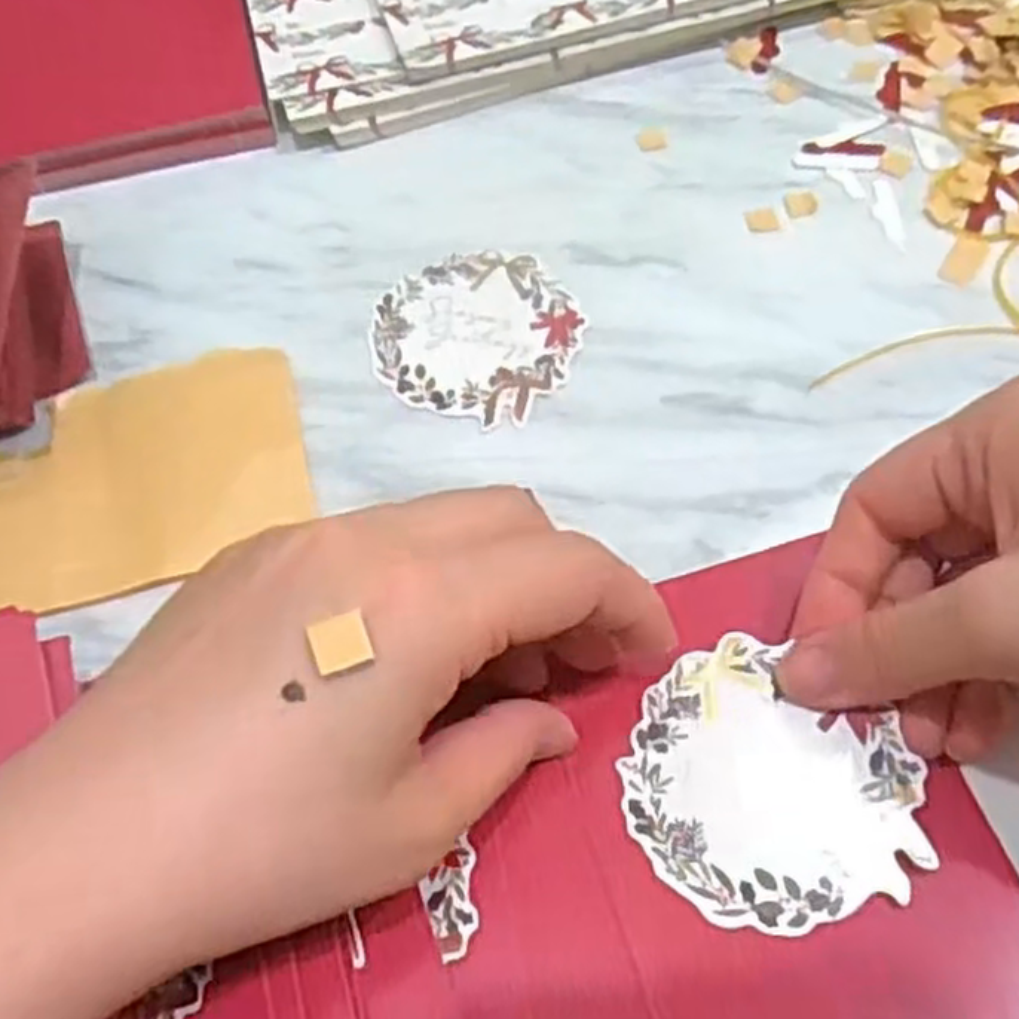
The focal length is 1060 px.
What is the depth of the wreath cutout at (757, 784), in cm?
25.7
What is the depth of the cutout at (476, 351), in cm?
34.7
